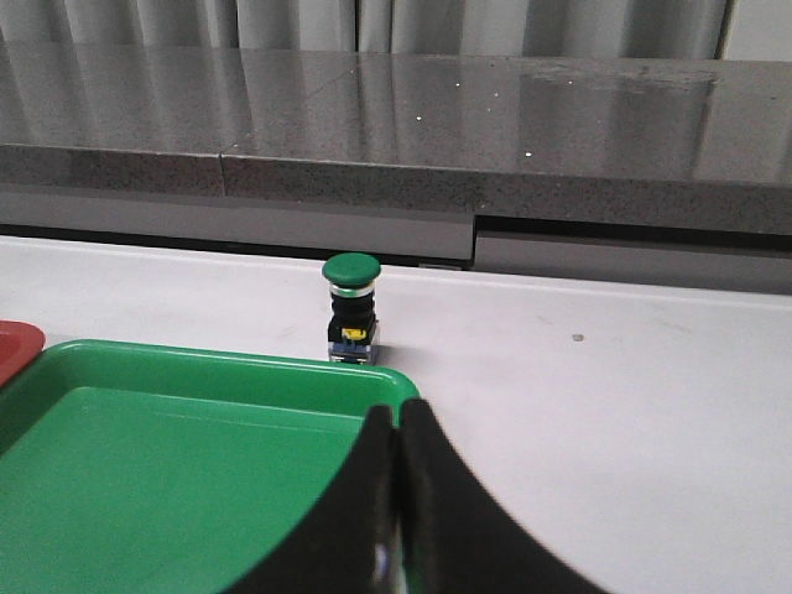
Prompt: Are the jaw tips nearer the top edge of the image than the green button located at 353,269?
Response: No.

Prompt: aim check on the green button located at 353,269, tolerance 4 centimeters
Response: no

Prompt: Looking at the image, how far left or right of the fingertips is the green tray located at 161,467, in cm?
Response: Looks like 13.4 centimeters to the left.

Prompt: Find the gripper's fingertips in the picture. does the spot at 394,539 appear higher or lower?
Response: In the picture, the spot at 394,539 appears lower than the gripper's fingertips.

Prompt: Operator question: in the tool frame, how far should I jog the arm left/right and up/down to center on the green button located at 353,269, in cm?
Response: Shift 3.0 centimeters to the left and 5.9 centimeters down.

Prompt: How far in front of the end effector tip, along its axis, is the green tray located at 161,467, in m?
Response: Around 0.188 meters to go.

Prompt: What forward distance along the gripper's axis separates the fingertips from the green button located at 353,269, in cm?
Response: 27.4 centimeters from the fingertips.

